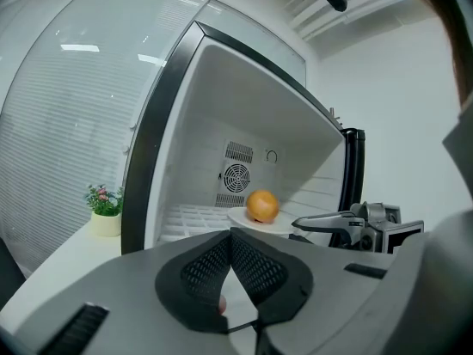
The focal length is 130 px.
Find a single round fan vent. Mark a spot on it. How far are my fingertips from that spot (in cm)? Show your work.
Where the fingertips would meet: at (241, 223), depth ≈ 11.0 cm
Single round fan vent: at (236, 178), depth ≈ 36.3 cm
Ahead = object depth − fingertip depth = 36.3 − 11.0 = 25.3 cm
Right of the fingertips ≈ 0.1 cm
Down from the fingertips ≈ -1.2 cm
Distance = √(ahead² + right² + down²) = √(25.3² + 0.1² + (-1.2)²) = 25.3 cm
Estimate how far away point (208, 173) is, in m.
0.333
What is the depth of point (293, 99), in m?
0.189
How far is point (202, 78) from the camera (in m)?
0.167
